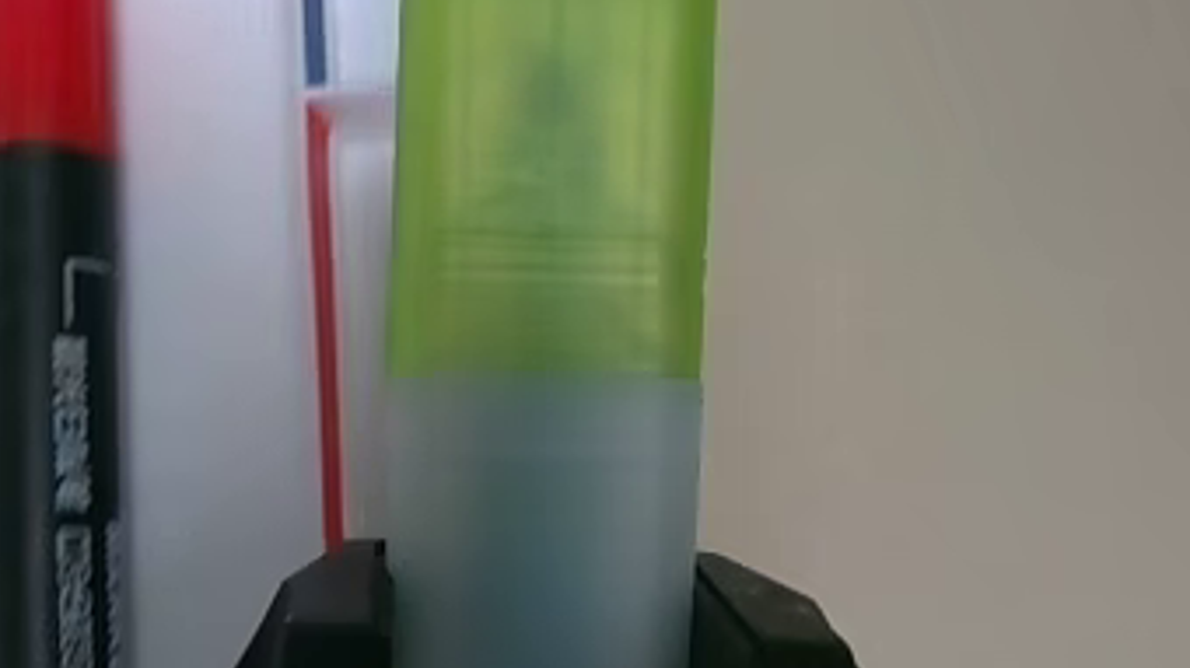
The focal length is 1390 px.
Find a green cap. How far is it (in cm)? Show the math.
Position in the image: (554, 85)
Endpoints: (396, 154), (707, 165)
Apparent size = sqrt((707 - 396)**2 + (165 - 154)**2) = 311 px
Actual size ~ 2.5 cm
Depth = focal length * actual size / apparent size = 1390 * 2.5 / 311 = 11.2 cm
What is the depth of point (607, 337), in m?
0.111
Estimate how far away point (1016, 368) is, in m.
0.160
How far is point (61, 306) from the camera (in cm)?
16.4
